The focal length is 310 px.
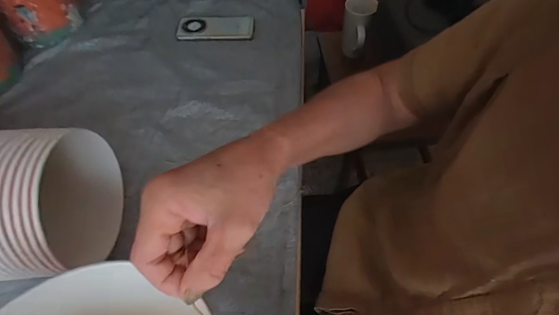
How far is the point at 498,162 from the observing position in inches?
9.34

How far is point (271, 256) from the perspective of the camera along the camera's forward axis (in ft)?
1.317

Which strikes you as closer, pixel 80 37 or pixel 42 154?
pixel 42 154

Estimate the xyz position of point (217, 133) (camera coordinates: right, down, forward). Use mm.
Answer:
(-105, -40, 516)

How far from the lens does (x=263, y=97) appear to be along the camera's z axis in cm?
55.2

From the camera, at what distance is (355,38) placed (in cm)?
83.2

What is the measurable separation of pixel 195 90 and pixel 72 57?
26.4cm

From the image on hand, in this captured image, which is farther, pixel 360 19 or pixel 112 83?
pixel 360 19

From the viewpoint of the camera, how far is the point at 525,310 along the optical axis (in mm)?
189

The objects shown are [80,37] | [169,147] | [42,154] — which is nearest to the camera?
[42,154]

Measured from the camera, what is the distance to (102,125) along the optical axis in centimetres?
50.7

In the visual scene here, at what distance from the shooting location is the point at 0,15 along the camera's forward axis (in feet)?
1.785

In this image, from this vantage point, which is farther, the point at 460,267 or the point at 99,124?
the point at 99,124

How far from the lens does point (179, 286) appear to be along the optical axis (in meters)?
0.209

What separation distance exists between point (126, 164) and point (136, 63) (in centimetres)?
23.2

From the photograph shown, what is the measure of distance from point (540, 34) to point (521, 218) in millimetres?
131

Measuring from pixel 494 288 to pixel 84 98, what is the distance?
2.056 ft

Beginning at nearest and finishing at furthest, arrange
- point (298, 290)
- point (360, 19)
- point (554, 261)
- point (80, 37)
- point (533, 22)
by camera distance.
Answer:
point (554, 261)
point (533, 22)
point (298, 290)
point (80, 37)
point (360, 19)

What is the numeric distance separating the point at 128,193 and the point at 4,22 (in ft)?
1.345

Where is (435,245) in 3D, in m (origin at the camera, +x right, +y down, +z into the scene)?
(0.140, 0.079, 0.273)

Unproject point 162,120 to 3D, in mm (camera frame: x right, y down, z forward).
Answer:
(-199, -62, 519)

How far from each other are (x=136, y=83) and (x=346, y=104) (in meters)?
0.423

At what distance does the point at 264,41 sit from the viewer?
650mm
